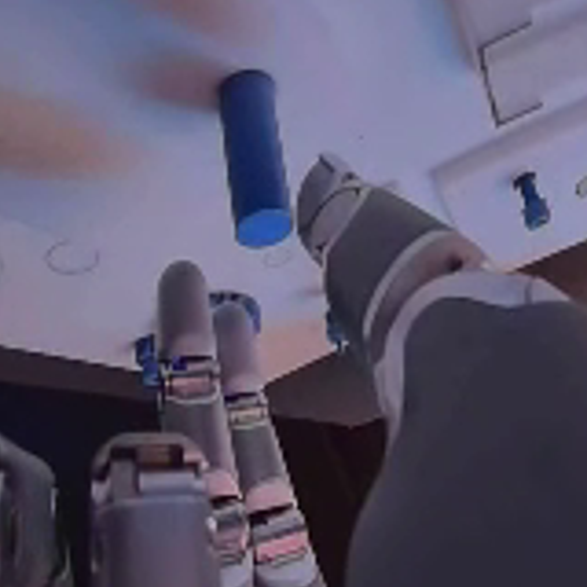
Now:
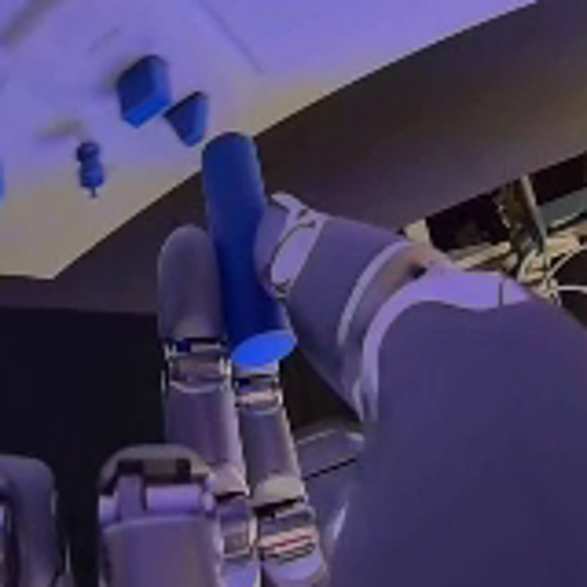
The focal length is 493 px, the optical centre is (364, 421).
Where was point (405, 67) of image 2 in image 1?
[571, 254]
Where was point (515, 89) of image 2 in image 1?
out of view
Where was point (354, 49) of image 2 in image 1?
[540, 248]
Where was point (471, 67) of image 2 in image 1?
out of view
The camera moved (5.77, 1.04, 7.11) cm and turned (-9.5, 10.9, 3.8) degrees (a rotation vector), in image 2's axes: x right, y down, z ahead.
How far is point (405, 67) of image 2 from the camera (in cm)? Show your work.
In image 1: (571, 254)
Lens distortion: too large to triangulate
Depth ≈ 28.8 cm
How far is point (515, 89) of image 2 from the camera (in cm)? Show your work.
In image 1: out of view, so can't triangulate
Depth ≈ 37.2 cm
